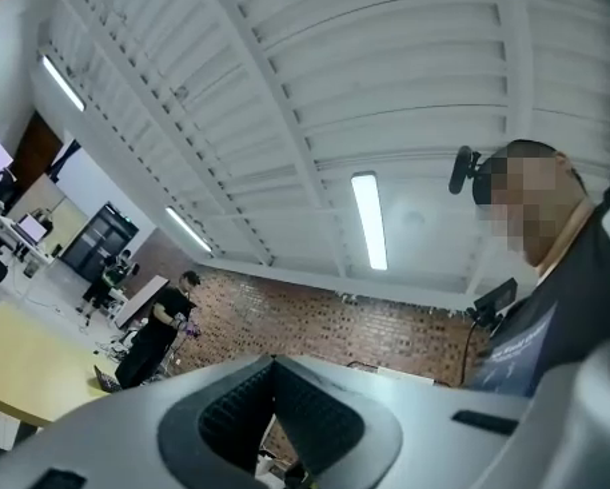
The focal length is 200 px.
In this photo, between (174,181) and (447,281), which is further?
(174,181)

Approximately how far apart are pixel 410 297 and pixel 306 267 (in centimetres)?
172.8

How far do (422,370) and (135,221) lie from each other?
1012.2 centimetres

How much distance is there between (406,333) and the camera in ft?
7.29

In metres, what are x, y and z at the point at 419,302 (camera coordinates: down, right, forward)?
(0.718, 1.485, 2.419)

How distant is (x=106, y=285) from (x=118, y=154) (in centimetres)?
248.3

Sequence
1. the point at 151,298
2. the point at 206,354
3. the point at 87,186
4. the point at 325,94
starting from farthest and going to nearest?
the point at 87,186 → the point at 151,298 → the point at 206,354 → the point at 325,94

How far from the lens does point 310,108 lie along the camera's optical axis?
1575 mm

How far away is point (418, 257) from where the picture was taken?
8.018 ft

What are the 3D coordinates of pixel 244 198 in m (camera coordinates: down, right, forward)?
(-0.669, -0.843, 2.760)

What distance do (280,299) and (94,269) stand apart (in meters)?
8.02

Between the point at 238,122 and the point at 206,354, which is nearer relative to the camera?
the point at 238,122

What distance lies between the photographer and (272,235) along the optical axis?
10.727 ft

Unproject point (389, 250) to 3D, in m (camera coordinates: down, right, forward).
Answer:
(0.070, 1.077, 2.551)

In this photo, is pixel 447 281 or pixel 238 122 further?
pixel 447 281

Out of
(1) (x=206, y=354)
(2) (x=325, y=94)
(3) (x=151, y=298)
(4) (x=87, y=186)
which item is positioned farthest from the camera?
(4) (x=87, y=186)

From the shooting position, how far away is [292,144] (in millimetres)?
1685

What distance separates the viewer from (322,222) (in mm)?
2405

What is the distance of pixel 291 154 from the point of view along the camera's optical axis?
176.5 centimetres

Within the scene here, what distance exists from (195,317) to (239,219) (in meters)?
2.19

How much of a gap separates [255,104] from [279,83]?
1.096ft

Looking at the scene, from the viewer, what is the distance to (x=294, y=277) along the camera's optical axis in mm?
3389

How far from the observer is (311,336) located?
101.48 inches
